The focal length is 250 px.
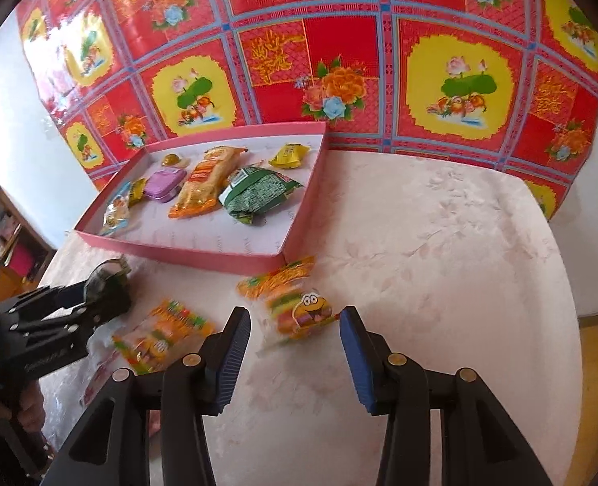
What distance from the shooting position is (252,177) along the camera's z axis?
186mm

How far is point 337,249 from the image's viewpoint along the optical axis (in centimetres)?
17.3

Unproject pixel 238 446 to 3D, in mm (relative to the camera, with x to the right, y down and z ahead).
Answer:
(-33, 112, 99)

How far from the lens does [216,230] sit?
20.1 centimetres

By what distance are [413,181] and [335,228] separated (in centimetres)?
9.1

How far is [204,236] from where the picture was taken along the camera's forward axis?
19.9 centimetres

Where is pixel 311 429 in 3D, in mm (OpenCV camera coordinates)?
(7, 97, 102)

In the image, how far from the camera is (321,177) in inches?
8.88

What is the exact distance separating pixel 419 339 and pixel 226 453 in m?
0.13

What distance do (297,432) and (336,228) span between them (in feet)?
0.46

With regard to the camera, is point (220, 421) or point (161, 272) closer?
point (220, 421)

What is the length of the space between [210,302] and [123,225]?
14.9cm

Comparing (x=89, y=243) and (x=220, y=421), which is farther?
(x=89, y=243)

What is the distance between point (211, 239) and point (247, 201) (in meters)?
0.05

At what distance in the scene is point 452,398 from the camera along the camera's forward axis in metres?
0.06

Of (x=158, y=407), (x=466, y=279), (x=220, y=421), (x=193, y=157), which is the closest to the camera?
(x=158, y=407)

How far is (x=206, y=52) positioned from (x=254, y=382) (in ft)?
0.96

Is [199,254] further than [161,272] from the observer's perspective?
No

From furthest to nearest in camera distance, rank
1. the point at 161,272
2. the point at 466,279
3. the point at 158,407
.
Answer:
the point at 161,272 > the point at 466,279 > the point at 158,407

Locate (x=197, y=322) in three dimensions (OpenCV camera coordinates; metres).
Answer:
(-0.064, 0.050, 0.142)

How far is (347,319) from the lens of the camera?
0.10m

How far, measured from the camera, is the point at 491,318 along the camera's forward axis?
0.375ft

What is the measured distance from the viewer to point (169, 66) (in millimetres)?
198
